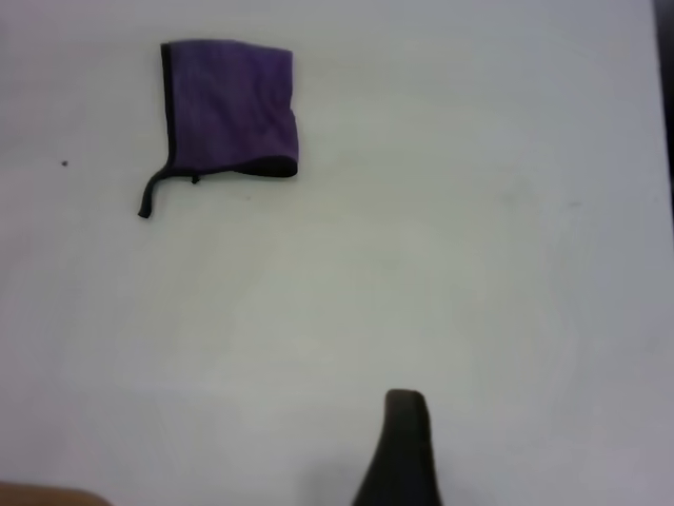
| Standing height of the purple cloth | 2.1cm. |
